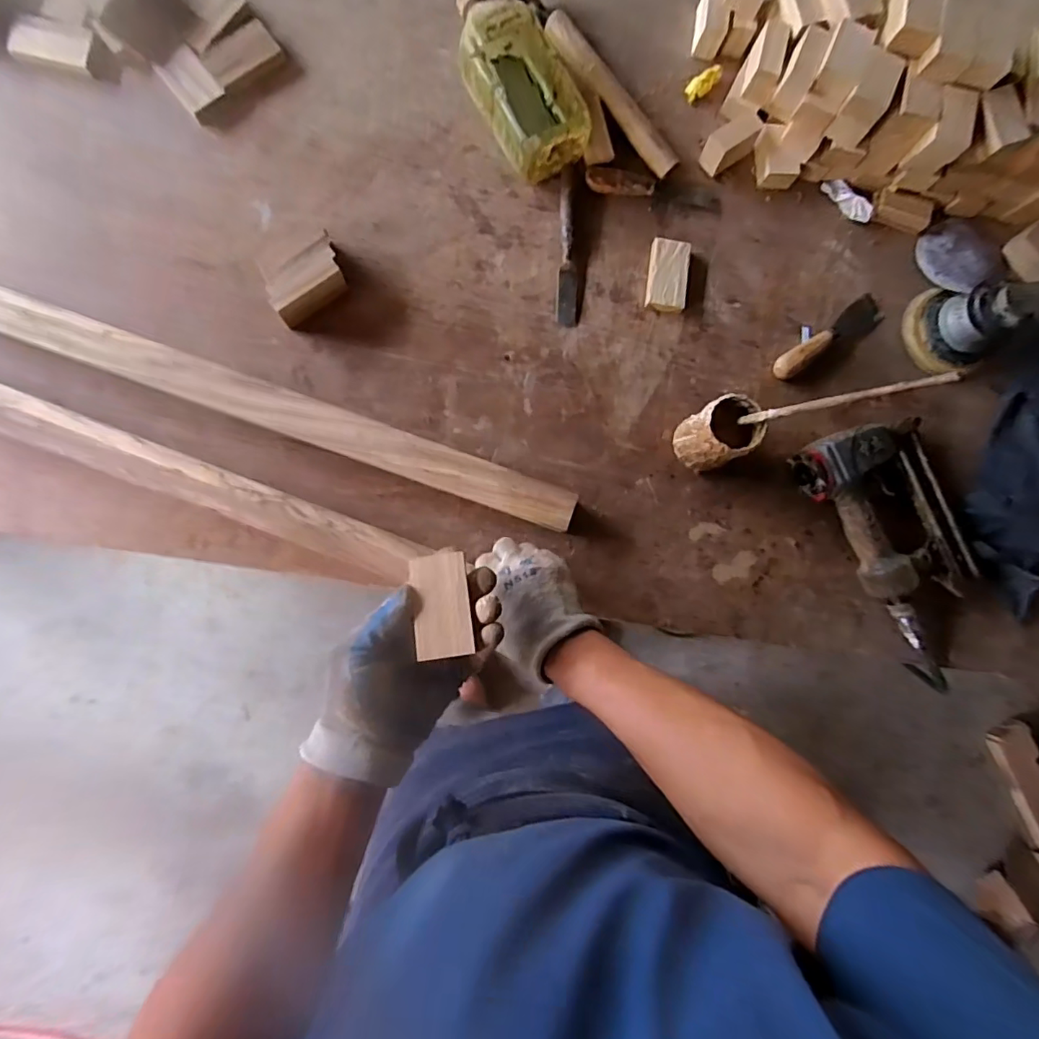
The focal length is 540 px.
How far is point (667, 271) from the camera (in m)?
0.640
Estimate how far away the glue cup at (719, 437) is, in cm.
60.4
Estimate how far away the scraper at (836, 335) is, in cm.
66.6
